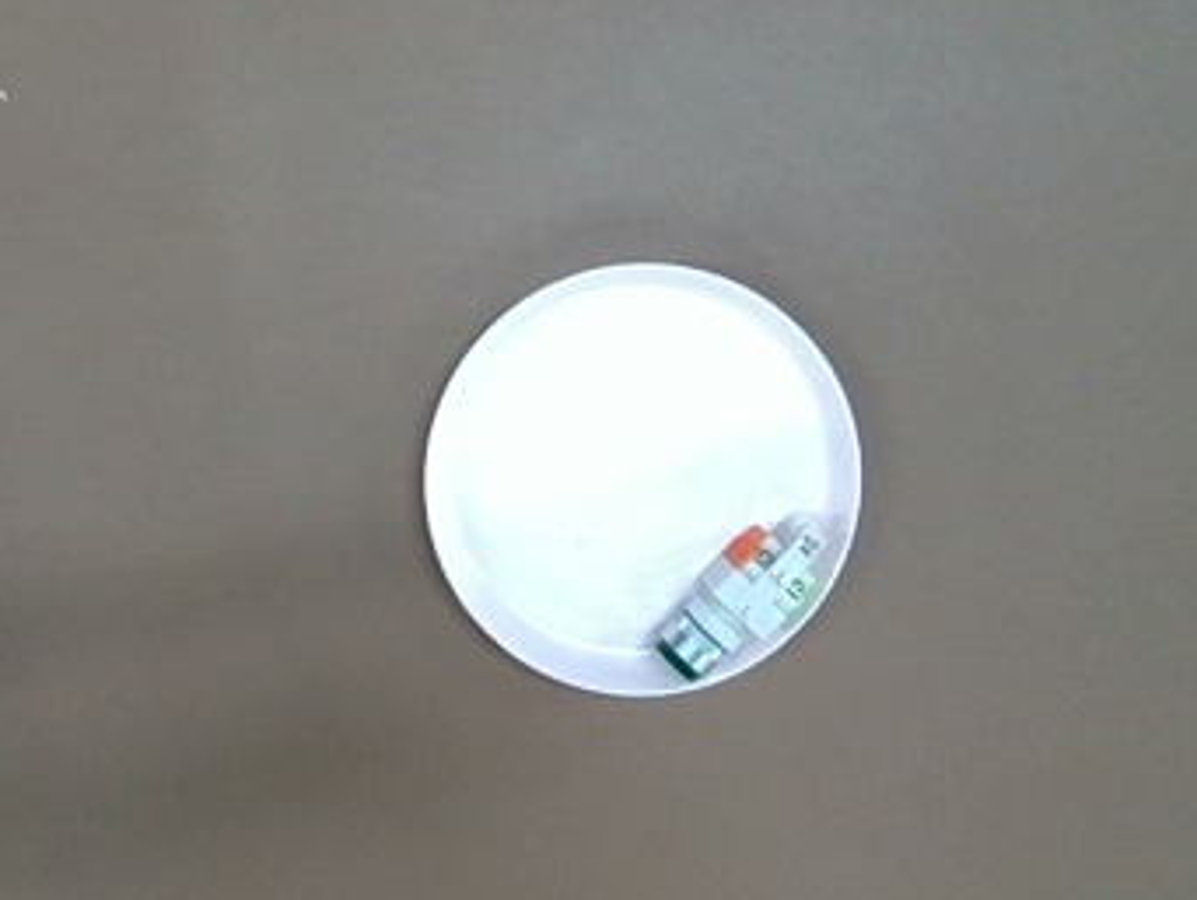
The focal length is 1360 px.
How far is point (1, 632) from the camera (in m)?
0.61
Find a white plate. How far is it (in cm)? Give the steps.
Position in the image: (638, 414)
Edges: (425, 481), (859, 481)
Apparent size = 859 - 425 = 434 px
Actual size ≈ 18.6 cm
Depth = focal length × actual size / apparent size = 1360 × 18.6 / 434 = 58.3 cm
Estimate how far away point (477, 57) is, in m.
0.57
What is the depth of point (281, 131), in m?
0.58
